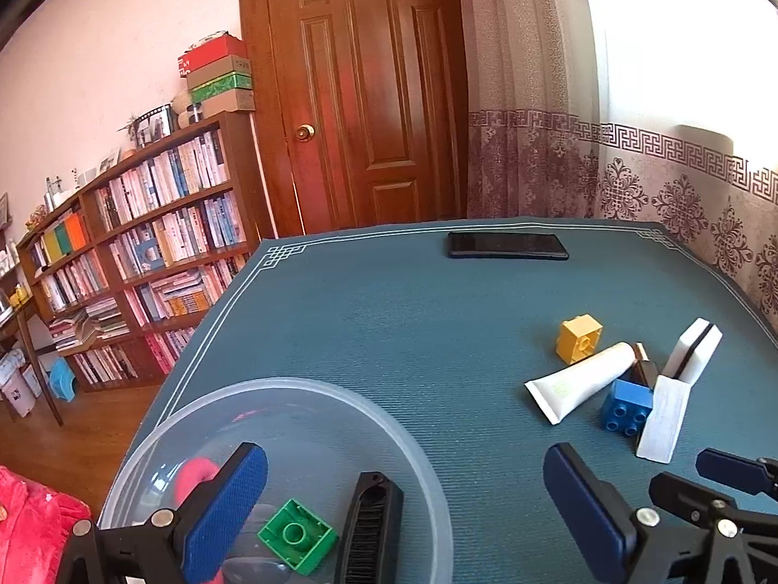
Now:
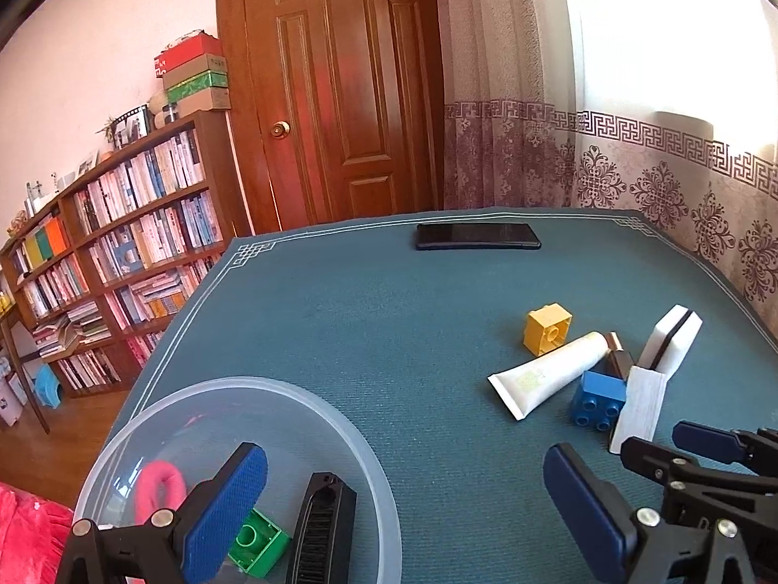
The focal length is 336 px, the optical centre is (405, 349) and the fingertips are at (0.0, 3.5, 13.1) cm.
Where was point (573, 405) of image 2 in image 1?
[604, 411]
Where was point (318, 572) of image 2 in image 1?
[368, 568]
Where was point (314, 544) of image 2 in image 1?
[363, 541]
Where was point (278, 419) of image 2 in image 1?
[322, 419]
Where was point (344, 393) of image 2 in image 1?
[386, 395]
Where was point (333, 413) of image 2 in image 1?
[380, 413]
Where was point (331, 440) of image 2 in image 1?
[378, 439]
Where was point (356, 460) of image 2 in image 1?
[405, 459]
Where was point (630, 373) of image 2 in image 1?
[657, 382]
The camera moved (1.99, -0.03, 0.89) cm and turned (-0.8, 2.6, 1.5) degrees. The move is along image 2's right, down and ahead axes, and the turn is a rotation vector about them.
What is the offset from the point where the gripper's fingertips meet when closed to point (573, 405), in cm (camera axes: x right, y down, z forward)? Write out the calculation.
Match in image 1: (604, 411)
Lens distortion: too large to triangulate
Depth by eye ≈ 20.0 cm
Right of the camera ≈ 11.2 cm
Down from the camera ≈ 3.7 cm
Offset = (right, down, depth) − fingertips = (11.2, 3.7, 20.0) − (0.0, 3.5, 13.1) = (11.2, 0.2, 6.9) cm
Between the fingers? no
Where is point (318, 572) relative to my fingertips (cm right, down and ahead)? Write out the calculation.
Match in image 1: (368, 568)
Lens distortion: too large to triangulate
Depth by eye ≈ 12.9 cm
Right of the camera ≈ -4.1 cm
Down from the camera ≈ 10.5 cm
Offset = (right, down, depth) − fingertips = (-4.1, 10.5, 12.9) − (0.0, 3.5, 13.1) = (-4.1, 7.0, -0.2) cm
Between the fingers? no
